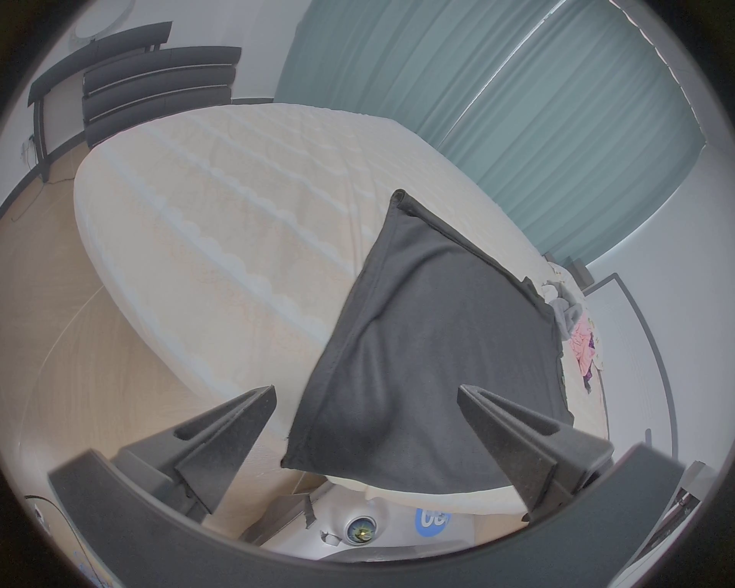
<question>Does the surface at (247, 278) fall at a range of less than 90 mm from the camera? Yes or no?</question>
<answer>no</answer>
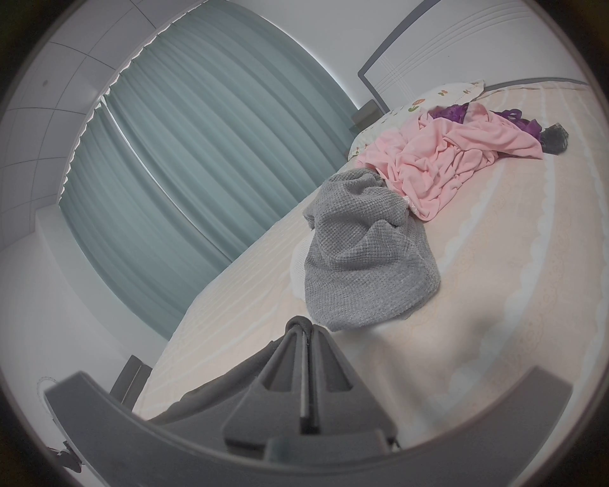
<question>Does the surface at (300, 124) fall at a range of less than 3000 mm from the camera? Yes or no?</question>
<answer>yes</answer>
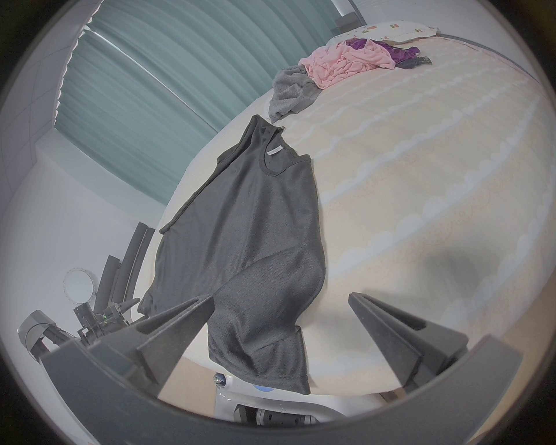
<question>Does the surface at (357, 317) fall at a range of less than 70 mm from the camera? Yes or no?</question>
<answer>no</answer>
